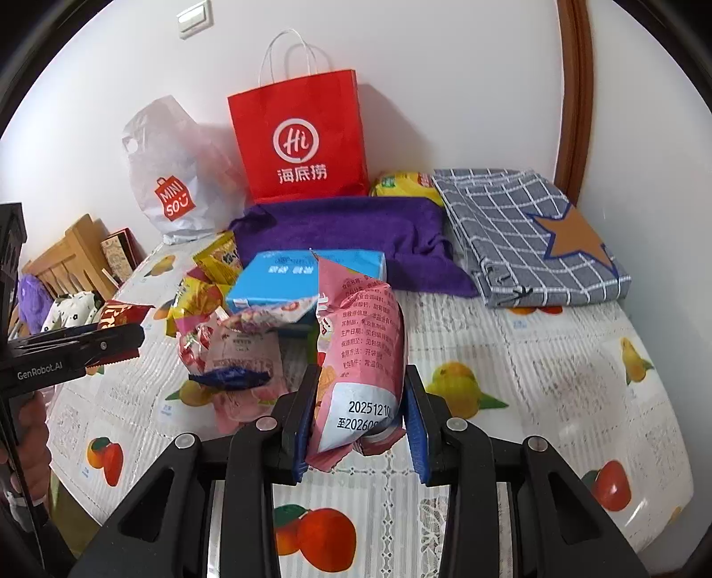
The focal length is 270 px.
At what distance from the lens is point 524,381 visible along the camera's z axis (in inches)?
8.54

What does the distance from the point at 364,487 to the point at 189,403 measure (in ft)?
0.614

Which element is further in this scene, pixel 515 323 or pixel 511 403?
pixel 515 323

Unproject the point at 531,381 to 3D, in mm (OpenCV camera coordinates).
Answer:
(160, 74, 215)

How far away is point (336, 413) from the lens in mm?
82

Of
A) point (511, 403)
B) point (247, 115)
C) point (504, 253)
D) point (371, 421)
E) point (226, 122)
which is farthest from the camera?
point (226, 122)

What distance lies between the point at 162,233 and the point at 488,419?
0.688 m

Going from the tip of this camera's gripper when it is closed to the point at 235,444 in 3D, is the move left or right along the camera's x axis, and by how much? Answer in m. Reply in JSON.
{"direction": "left", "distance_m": 0.036}

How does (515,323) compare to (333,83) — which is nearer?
(515,323)

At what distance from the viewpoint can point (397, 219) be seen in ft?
1.455

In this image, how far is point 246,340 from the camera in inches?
9.88

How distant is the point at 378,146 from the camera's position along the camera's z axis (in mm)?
507

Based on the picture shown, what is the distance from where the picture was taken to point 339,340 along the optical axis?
100 millimetres

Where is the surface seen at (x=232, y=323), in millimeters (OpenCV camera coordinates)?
(-123, 19, 241)

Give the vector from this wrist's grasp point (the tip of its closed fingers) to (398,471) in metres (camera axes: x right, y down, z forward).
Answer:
(0.026, 0.087, 0.044)

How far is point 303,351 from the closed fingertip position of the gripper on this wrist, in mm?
153

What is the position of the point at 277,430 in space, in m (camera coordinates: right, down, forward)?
(-0.024, 0.037, 0.071)

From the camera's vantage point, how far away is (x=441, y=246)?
0.324 meters

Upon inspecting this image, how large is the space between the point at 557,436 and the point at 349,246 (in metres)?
0.356

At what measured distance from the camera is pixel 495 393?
0.701ft

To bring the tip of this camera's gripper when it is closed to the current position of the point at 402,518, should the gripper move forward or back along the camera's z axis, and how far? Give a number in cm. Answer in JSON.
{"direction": "forward", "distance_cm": 1.9}

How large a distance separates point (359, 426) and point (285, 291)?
192 mm

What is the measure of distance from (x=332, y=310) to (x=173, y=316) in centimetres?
25.5

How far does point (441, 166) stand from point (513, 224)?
0.767 ft

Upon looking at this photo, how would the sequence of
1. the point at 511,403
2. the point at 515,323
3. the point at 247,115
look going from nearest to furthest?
1. the point at 511,403
2. the point at 515,323
3. the point at 247,115

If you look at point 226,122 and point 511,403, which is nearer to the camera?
point 511,403

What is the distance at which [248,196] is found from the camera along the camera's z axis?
1.694 ft
